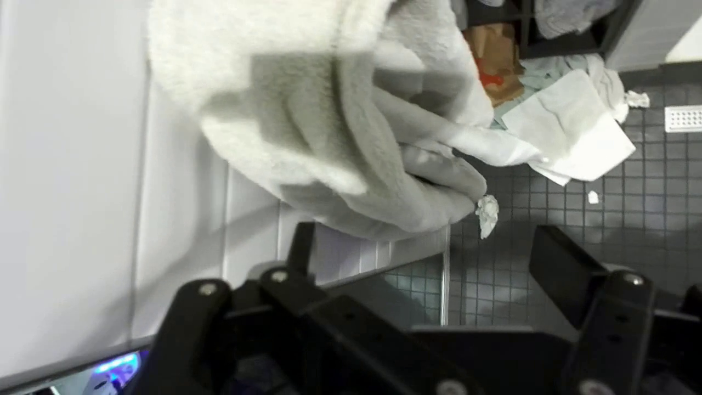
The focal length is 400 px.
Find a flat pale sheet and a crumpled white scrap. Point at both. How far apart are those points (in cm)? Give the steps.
Flat pale sheet: at (581, 126), depth: about 125.5 cm
Crumpled white scrap: at (487, 215), depth: about 143.2 cm
Offset across the image: about 36.9 cm
Depth offset = 143.2 - 125.5 = 17.7 cm
Total distance = sqrt(offset across the image^2 + depth offset^2) = sqrt(36.9^2 + 17.7^2) = 40.9 cm
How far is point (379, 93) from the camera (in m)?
0.287
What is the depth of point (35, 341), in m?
0.177
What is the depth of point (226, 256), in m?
0.300
